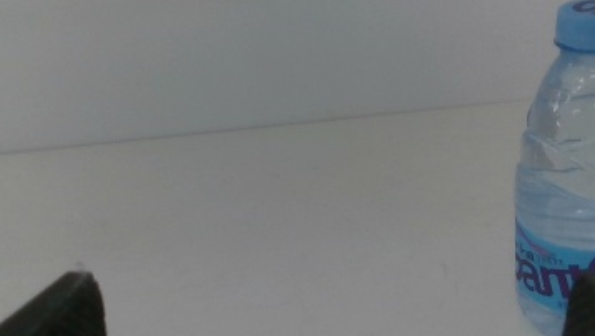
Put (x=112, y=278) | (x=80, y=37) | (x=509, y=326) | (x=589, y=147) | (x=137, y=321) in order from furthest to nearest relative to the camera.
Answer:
(x=80, y=37)
(x=112, y=278)
(x=137, y=321)
(x=509, y=326)
(x=589, y=147)

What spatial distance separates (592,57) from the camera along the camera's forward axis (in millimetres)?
326

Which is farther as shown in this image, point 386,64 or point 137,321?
point 386,64

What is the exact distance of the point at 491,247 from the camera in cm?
46.2

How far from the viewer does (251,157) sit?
0.607 meters

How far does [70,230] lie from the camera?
536 millimetres

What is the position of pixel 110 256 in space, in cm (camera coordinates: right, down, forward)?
(-12.4, 5.9, 49.8)

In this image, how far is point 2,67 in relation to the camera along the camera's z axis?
625 mm

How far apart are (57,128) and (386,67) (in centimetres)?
29.0

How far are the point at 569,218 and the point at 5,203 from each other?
421mm

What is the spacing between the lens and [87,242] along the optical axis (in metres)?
0.519

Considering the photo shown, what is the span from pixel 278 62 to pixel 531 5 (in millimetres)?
210

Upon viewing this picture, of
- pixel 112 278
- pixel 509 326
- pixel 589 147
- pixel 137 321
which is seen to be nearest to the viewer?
pixel 589 147

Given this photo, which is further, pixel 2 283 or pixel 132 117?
pixel 132 117

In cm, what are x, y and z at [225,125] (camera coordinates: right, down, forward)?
(-6.3, -3.7, 65.2)

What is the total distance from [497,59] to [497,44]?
0.013 meters

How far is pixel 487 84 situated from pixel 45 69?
0.373 m

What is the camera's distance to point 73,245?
20.33 inches

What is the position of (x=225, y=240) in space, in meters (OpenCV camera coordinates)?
(-0.048, 0.048, 0.500)

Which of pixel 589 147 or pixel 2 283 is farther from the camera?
pixel 2 283

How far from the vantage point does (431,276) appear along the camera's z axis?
1.451ft

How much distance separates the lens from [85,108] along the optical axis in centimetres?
64.4

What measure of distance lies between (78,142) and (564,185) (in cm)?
44.5
